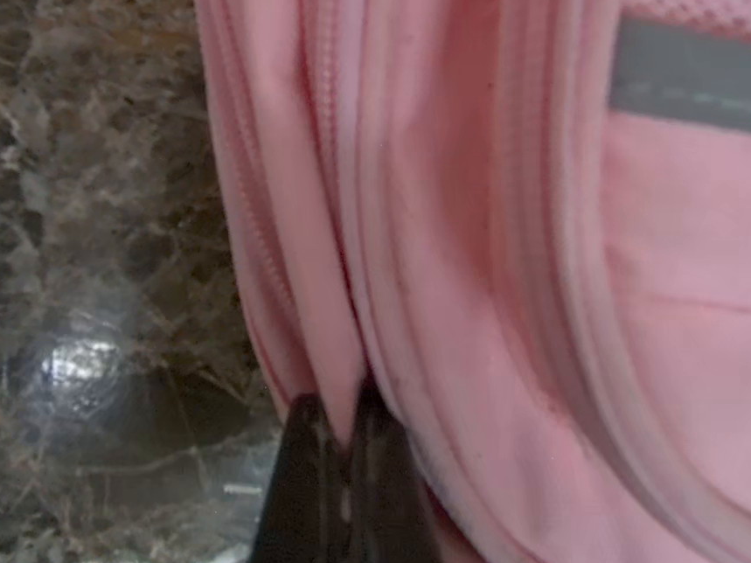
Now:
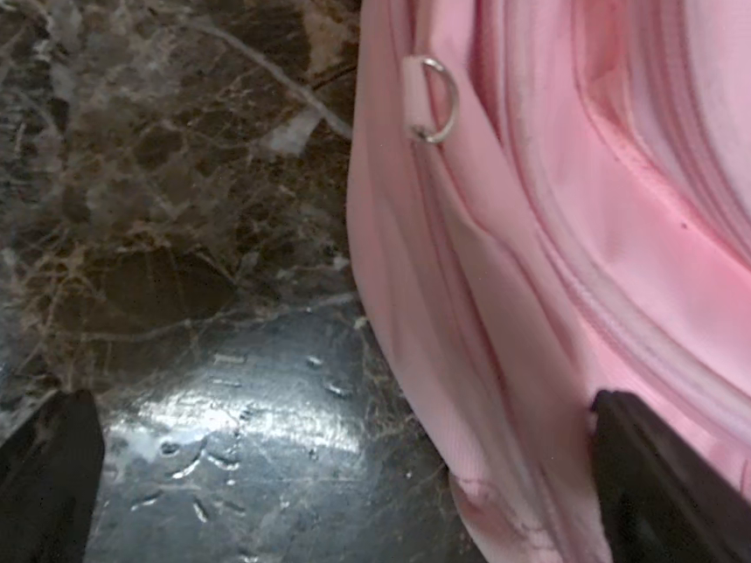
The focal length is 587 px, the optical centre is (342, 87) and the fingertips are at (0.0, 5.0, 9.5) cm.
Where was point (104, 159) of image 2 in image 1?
[86, 273]
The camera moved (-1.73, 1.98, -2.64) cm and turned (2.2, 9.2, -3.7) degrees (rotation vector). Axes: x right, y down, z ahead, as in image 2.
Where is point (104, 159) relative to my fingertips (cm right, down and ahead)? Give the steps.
Same point in image 1: (86, 273)
Lens distortion: small
Without the rotation = (86, 273) rotated by (-2.2, -9.2, 3.7) degrees = (-54, 295)
Parallax in x = -54 - 104 = -158 px
Pixels from centre = -54 - 342 = -396 px
Depth = (focal length * move right - pixels from centre * move ahead) / parallax = (587 * (-1.73) - (-396) * (-2.64)) / (-158) = (-1015.51 - 1045.44) / (-158) = -2060.95 / (-158) = 13.0 cm
Right of the camera = (x - centre x) * depth / focal length = (104 - 342) * 13.0 / 587 = -5.3 cm
Down from the camera = (y - centre y) * depth / focal length = (159 - 87) * 13.0 / 587 = 1.6 cm
From the fingertips = (right, down, depth) - fingertips = (-5.3, 1.6, 13.0) - (0.0, 5.0, 9.5) = (-5.3, -3.4, 3.5) cm
Between the fingers? no
